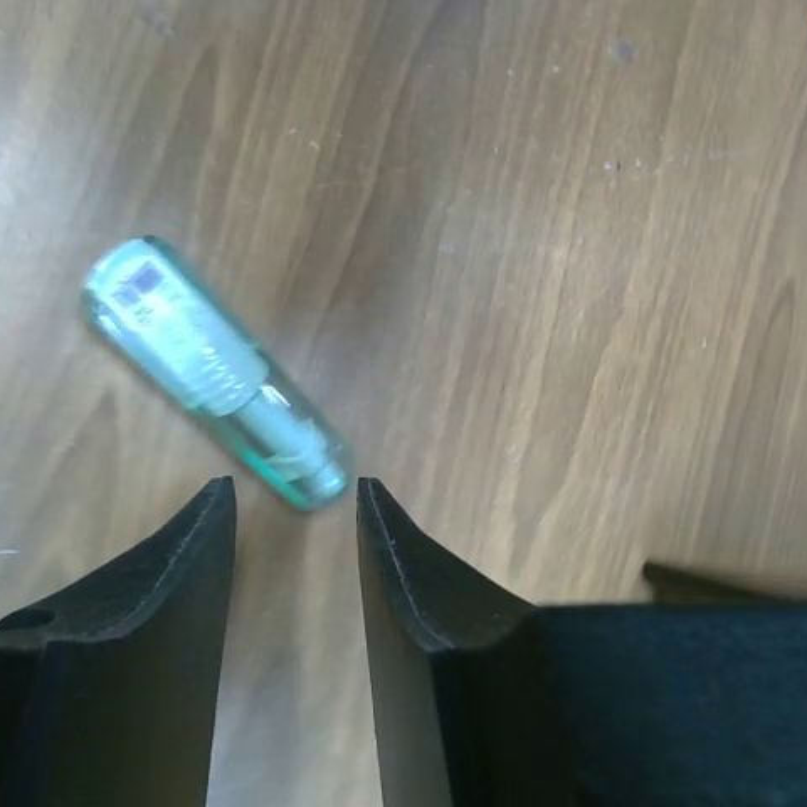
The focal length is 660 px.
Q: L/R offset to the pale green translucent eraser stick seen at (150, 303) from the tips (inches)?
A: Left by 1.4in
Q: Give me the depth of the pale green translucent eraser stick. Answer in inches.
A: 6.4in
